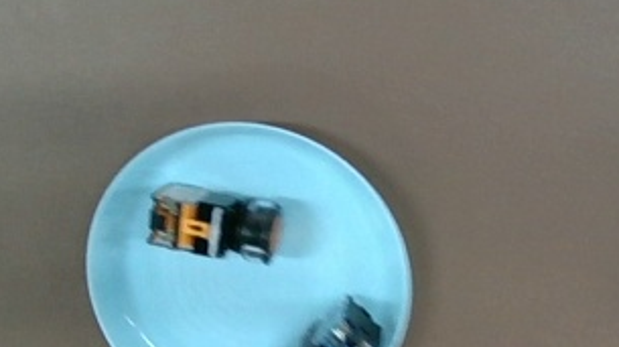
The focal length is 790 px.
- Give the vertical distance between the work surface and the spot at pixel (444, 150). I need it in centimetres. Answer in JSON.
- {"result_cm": 0.0}
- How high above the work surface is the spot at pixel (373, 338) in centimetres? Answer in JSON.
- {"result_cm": 2.2}
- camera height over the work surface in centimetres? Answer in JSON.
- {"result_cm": 43.1}
